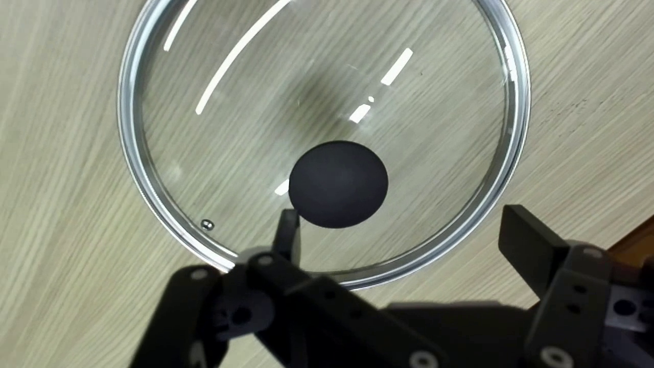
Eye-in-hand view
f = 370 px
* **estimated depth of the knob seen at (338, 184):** 21.2cm
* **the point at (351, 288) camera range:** 34.8cm
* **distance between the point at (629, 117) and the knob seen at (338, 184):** 24.5cm
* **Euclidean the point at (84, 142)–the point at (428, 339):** 27.3cm
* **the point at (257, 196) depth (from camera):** 29.8cm
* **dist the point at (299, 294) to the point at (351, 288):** 26.5cm
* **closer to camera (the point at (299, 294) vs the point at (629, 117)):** the point at (299, 294)
